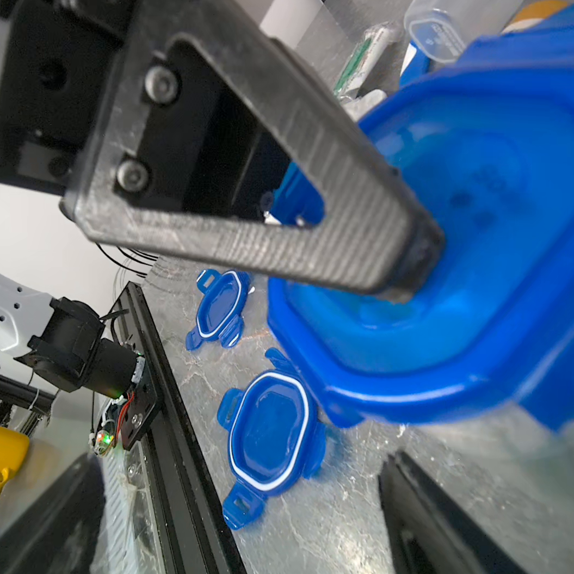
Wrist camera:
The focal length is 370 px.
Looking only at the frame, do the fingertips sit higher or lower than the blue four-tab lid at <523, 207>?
lower
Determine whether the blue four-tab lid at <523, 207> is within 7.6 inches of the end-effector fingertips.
yep
